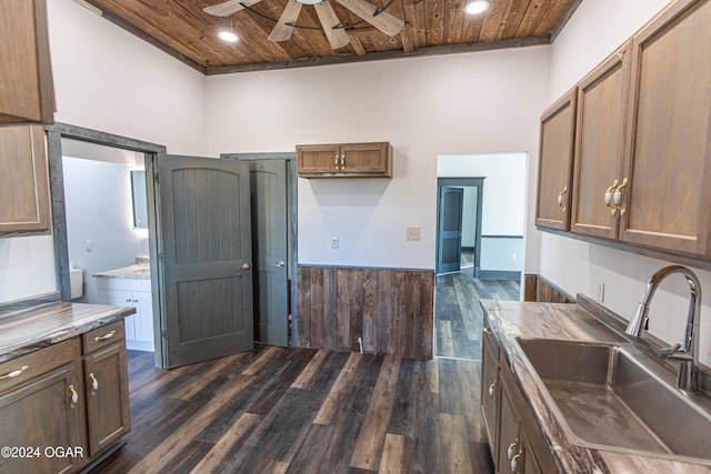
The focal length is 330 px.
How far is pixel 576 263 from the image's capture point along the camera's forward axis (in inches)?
89.5

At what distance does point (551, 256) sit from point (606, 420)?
1732 millimetres

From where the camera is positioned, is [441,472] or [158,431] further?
[158,431]

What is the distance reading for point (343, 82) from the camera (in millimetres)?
3359

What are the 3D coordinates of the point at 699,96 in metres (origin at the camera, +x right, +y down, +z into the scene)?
(0.89, -0.37, 0.86)

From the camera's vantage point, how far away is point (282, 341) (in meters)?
3.66

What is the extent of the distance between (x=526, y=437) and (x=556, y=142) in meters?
1.48

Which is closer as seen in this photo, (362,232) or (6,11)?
(6,11)

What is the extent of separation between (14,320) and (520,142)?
389cm

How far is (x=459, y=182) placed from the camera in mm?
7227

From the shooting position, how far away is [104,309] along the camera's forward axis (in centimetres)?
204

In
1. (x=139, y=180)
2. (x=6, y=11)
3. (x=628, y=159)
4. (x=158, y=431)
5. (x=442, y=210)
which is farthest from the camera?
(x=442, y=210)

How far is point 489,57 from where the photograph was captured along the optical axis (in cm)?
306

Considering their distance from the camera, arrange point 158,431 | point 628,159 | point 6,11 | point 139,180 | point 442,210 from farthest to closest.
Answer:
point 442,210 > point 139,180 > point 158,431 > point 628,159 > point 6,11

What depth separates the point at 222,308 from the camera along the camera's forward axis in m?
3.40

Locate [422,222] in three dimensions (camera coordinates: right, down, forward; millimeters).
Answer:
(672, -144, 3299)

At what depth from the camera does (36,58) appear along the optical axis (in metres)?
0.77

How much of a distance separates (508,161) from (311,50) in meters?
5.48

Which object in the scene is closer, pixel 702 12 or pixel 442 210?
pixel 702 12

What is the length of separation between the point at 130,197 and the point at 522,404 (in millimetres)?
4648

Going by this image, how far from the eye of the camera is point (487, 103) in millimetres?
3100

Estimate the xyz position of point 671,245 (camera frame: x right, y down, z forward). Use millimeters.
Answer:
(874, 25, 913)

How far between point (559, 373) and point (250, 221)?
116 inches
